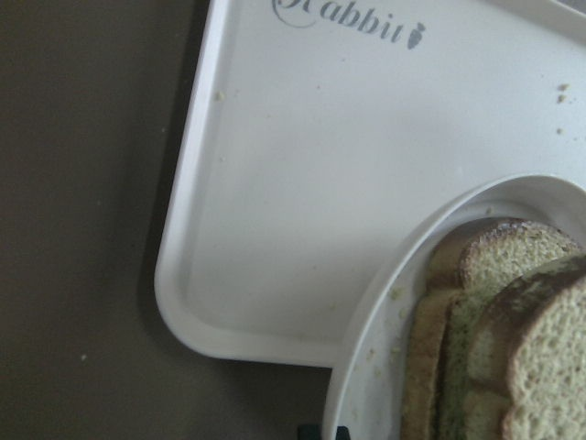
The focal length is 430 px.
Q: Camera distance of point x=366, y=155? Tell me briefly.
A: It's 22.3 cm away.
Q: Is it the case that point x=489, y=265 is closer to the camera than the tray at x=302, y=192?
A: Yes.
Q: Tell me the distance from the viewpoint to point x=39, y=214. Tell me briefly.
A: It's about 17.8 cm away.
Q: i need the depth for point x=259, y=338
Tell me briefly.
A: Looks like 20.1 cm.
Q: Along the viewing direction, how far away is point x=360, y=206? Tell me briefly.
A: 22.1 cm or so.
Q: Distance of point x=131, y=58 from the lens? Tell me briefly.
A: Somewhere near 19.2 cm.
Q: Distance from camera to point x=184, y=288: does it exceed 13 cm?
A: Yes.
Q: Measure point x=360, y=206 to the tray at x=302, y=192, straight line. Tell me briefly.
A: Estimated: 3.2 cm.
